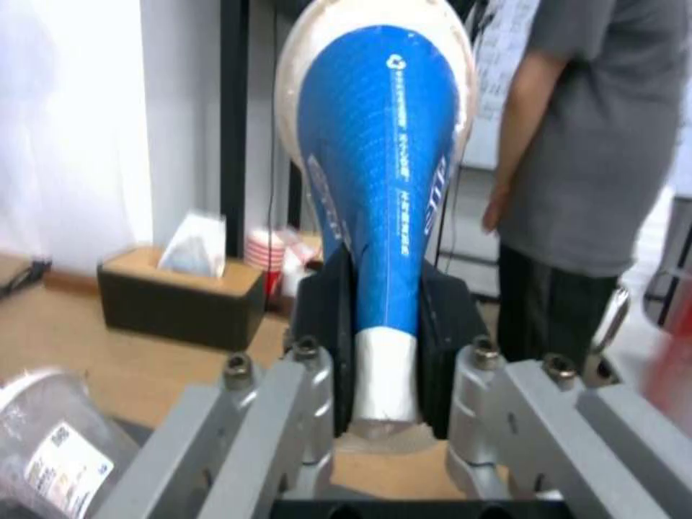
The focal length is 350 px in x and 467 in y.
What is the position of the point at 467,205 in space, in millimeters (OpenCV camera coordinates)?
(868, -298, 2517)

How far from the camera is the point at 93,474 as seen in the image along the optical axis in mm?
288

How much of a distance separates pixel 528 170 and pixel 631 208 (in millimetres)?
215

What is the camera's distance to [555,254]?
30.30 inches

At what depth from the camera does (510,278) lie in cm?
87.7

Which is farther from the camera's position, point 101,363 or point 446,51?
point 101,363

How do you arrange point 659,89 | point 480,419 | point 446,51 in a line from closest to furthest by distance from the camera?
1. point 480,419
2. point 446,51
3. point 659,89

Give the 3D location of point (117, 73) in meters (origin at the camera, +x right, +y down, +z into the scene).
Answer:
(-0.365, -0.225, 0.554)

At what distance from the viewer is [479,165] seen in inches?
85.07

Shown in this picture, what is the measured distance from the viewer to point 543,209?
0.776 m

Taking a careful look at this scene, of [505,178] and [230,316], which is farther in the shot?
[505,178]

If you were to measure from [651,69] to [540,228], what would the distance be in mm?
293

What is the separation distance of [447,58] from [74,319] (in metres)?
0.643

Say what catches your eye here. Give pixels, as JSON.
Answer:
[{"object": "cup", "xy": [383, 166]}]

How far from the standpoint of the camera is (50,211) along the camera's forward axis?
1.938ft

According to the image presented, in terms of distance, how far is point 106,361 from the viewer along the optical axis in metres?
0.490

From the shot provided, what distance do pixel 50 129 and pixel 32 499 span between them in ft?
1.669

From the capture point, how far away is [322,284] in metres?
0.109
